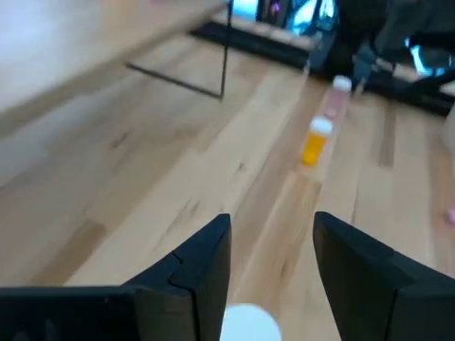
1. From the jaws, how far left or right is the white cap near [250, 323]?
left by 6 mm
2. Up-down offset from the TCP line to the white cap near [250, 323], per the wrist camera?
down by 99 mm
